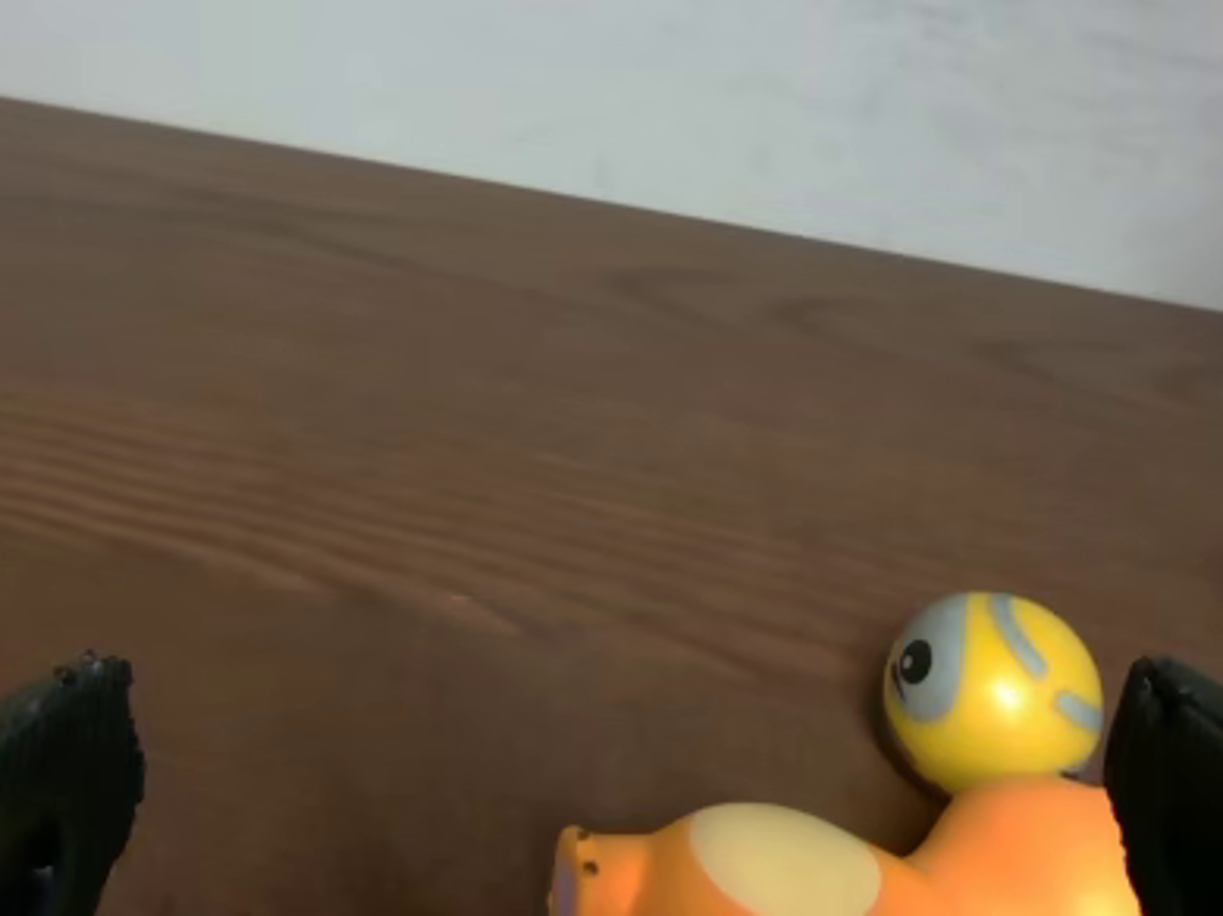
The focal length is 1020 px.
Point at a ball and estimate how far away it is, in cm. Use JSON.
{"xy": [989, 679], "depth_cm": 26.4}
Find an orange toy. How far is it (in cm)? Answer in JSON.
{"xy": [1017, 857], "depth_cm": 21.3}
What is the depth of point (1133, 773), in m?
0.096
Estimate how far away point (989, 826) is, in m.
0.222
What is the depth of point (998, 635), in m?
0.270
